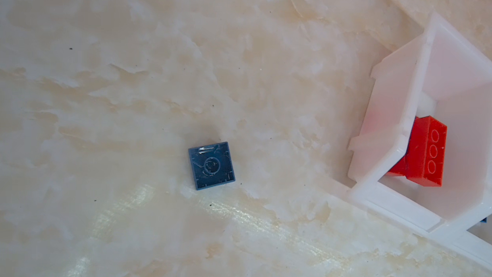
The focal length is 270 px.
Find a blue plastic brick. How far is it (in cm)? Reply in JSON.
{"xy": [210, 164], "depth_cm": 22.0}
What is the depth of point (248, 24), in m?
0.268
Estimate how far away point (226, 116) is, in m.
0.250
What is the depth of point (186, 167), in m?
0.232
